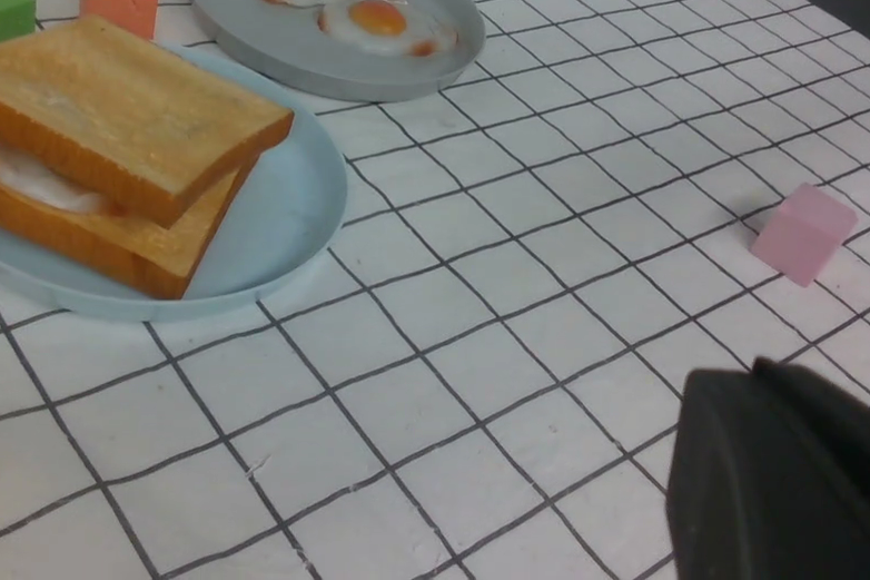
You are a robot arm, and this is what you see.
**Was the camera aimed too far left to have the pink block @ (x=799, y=242) centred?**
yes

**With left and right reversed by mistake, which of the pink block @ (x=799, y=242) or the toast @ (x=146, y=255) would be picked as 'the one on the right'?**
the toast

**Splitting the image down the middle, would the right piece hold more or less of the toast than the left piece?**
less

